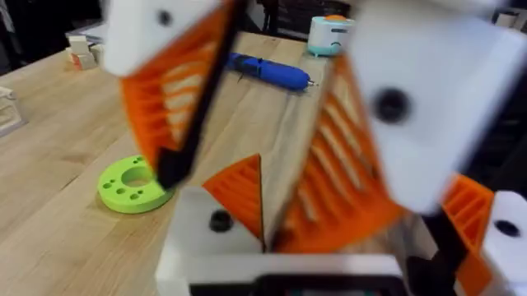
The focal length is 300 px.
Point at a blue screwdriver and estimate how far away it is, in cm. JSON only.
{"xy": [282, 75], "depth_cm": 62.4}
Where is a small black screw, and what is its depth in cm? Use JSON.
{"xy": [220, 223], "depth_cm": 11.0}
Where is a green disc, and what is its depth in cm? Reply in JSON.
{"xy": [132, 193], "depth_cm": 34.2}
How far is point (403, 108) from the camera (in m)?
0.10
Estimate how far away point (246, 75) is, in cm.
68.4
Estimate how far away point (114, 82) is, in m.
0.59
